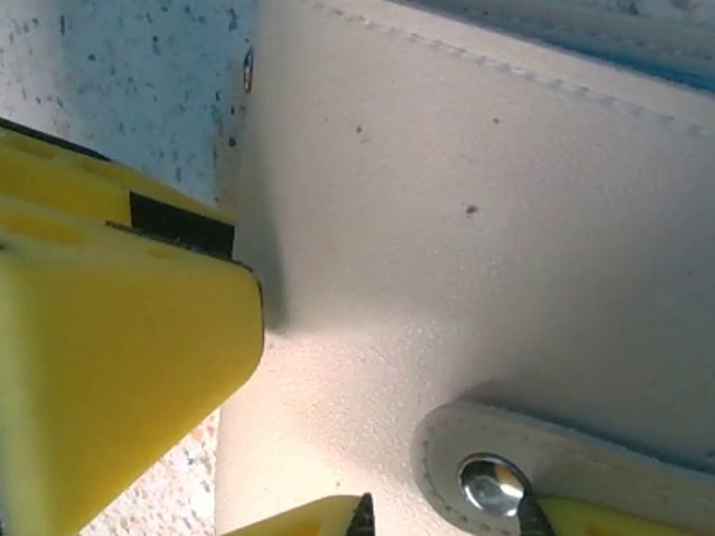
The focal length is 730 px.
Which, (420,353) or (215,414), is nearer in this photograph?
(420,353)

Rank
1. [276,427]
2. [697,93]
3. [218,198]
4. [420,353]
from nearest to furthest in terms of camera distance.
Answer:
[697,93] < [420,353] < [276,427] < [218,198]

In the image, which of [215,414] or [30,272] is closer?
[30,272]

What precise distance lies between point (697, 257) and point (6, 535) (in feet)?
0.25

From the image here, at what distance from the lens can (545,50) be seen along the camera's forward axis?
7.5cm

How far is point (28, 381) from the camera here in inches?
2.97

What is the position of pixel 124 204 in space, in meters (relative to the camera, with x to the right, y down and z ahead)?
(-0.037, -0.010, 0.119)

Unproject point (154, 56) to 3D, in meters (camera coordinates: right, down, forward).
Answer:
(-0.039, -0.041, 0.146)

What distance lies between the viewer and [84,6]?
15.9 cm

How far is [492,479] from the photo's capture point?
9.0 centimetres

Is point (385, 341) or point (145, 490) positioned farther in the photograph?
point (145, 490)

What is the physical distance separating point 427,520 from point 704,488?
0.04 meters

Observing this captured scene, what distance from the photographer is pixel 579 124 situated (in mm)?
74

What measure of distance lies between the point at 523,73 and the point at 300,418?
64 millimetres

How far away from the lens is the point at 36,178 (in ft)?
0.38

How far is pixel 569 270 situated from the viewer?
0.257ft

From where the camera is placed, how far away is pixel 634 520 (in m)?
0.08

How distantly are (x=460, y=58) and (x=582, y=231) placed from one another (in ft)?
0.08

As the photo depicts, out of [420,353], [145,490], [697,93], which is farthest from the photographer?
[145,490]

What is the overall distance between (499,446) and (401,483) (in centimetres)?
2.1

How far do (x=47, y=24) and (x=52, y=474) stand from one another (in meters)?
0.13

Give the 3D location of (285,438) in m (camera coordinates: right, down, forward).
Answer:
(-0.011, 0.027, 0.117)

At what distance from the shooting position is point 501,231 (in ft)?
0.27
